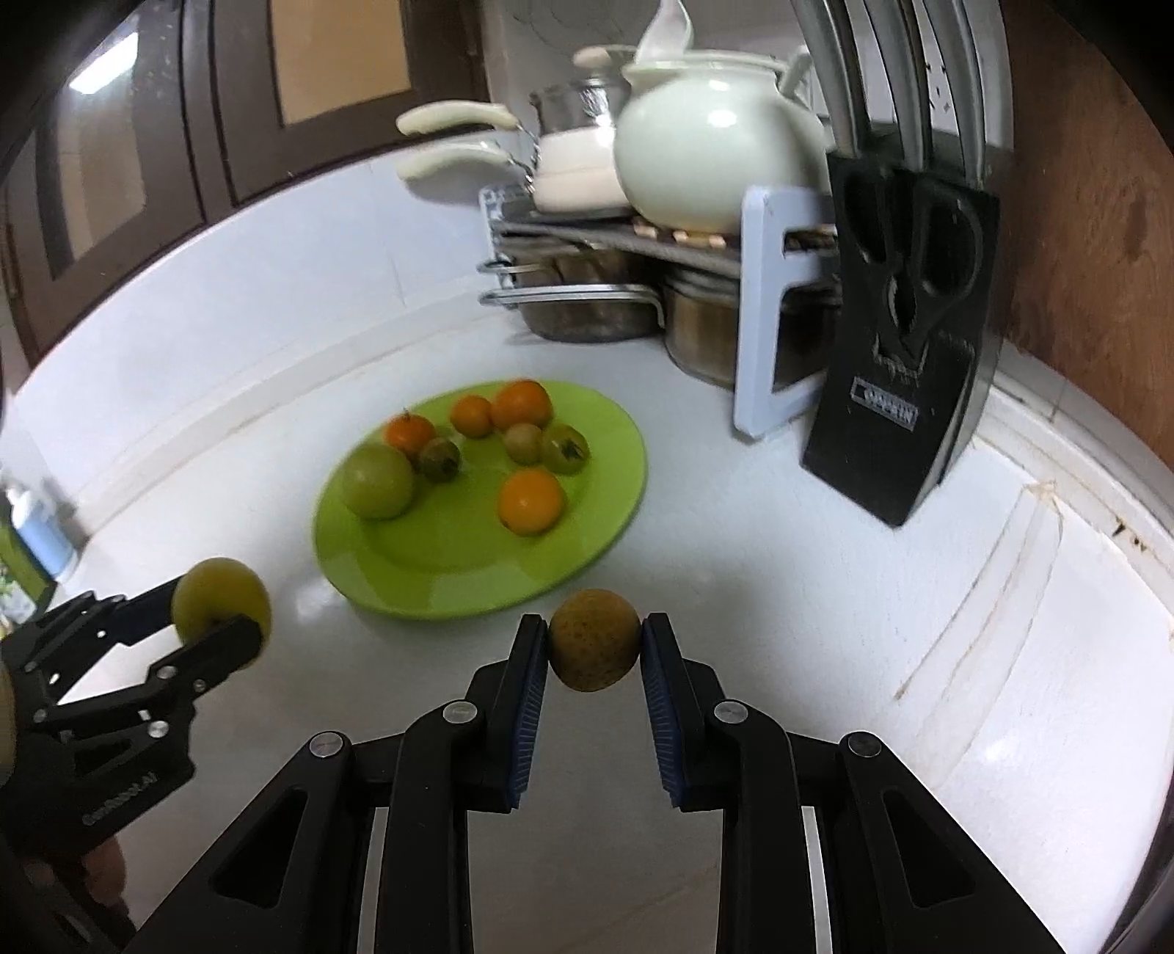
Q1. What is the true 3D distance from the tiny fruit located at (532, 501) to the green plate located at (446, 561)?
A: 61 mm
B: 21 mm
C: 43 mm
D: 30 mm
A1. A

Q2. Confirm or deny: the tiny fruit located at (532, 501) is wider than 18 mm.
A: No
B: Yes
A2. B

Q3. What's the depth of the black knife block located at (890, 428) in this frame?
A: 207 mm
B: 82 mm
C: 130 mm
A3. A

